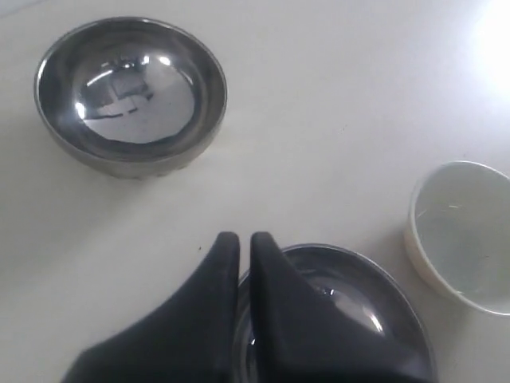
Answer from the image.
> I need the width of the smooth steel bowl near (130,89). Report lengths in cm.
15.2
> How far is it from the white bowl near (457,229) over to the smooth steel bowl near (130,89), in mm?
327
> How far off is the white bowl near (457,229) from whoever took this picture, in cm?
36.4
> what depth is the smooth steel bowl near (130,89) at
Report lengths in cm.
36.2
